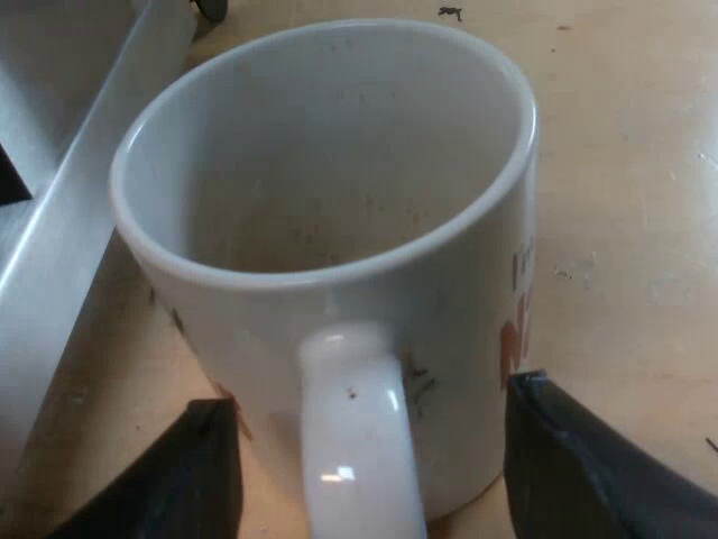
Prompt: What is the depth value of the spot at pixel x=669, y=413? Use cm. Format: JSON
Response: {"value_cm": 19}

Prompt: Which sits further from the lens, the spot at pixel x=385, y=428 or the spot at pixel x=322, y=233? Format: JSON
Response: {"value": "spot at pixel x=322, y=233"}

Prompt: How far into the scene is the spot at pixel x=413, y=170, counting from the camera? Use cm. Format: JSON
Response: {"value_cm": 18}

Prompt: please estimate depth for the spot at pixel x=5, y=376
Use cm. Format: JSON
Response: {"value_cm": 18}

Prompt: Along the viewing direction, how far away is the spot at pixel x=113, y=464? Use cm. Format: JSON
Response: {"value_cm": 20}

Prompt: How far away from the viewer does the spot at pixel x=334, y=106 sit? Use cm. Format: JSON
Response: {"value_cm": 17}

